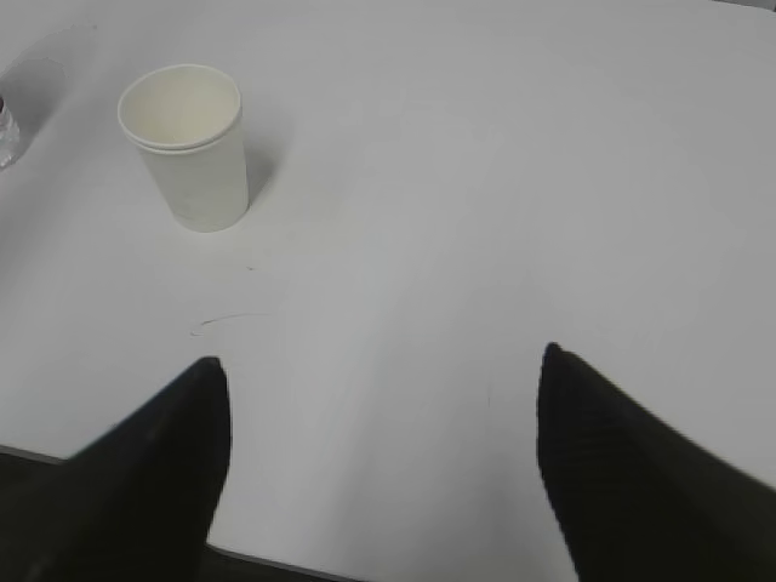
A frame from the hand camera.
Up-down offset from the TCP line to the cup at (182,112), per the wrist camera?
Answer:
Up by 0.2 in
From this vantage point, how far off is the bottle at (9,130)?
Answer:
17.4 in
How far away along the pointing direction is the cup at (182,112) from the gripper fingertips?
Answer:
11.8 in
Where is the bottle at (9,130) left-right relative to the gripper fingers, and how far?
Answer:
Left by 10.6 in
How far should you strafe to line up with the cup at (182,112)?
Answer:
Left by 4.9 in
